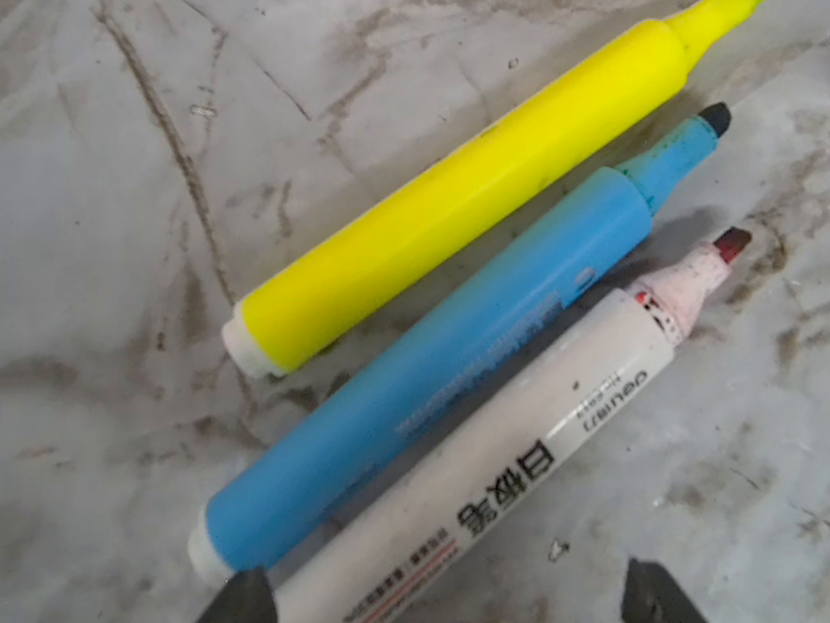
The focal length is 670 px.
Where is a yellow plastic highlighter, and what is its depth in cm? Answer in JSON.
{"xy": [292, 316], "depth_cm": 11.9}
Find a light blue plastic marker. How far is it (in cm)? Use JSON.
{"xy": [338, 449], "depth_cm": 11.5}
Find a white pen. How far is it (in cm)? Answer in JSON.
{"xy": [351, 589], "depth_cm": 10.9}
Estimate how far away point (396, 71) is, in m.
0.139
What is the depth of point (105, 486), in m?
0.127
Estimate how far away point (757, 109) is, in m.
0.136
